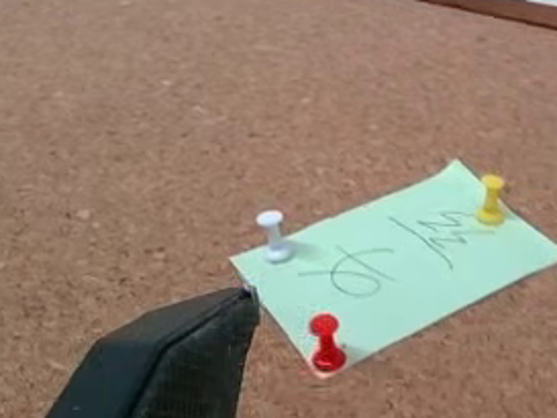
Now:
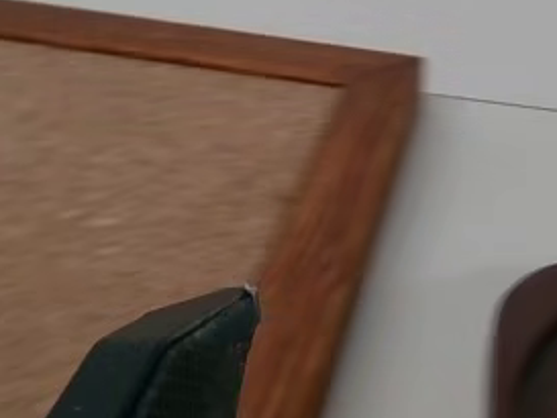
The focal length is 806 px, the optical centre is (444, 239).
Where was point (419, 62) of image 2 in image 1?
out of view
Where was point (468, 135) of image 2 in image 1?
out of view
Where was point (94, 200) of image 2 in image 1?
out of view
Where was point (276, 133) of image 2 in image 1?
out of view
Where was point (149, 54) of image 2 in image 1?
out of view
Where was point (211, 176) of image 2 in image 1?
out of view
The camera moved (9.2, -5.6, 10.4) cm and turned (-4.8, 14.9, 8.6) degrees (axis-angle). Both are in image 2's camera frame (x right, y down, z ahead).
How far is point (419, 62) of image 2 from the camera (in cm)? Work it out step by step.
Match in image 1: out of view, so can't triangulate
Estimated depth ≈ 22.8 cm
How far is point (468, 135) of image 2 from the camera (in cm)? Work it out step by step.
Match in image 1: out of view, so can't triangulate
Estimated depth ≈ 22.9 cm
